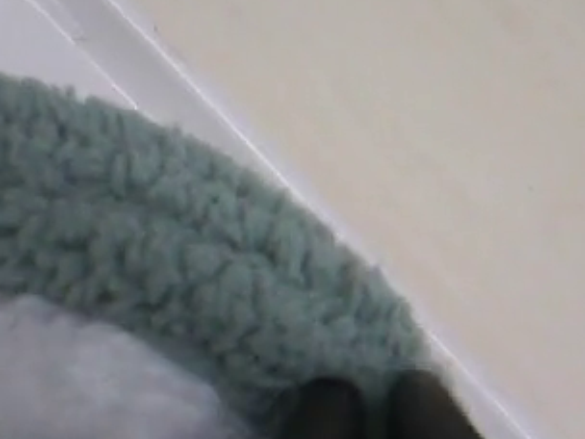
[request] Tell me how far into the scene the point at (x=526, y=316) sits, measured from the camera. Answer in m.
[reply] About 0.314 m
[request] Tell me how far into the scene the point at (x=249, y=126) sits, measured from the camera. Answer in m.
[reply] About 0.300 m
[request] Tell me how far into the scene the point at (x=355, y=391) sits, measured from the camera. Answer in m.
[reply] About 0.113 m
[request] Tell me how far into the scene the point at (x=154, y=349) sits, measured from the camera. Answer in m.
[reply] About 0.129 m
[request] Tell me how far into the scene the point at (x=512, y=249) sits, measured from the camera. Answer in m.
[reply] About 0.317 m
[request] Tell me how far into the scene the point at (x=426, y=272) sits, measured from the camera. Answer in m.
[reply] About 0.308 m
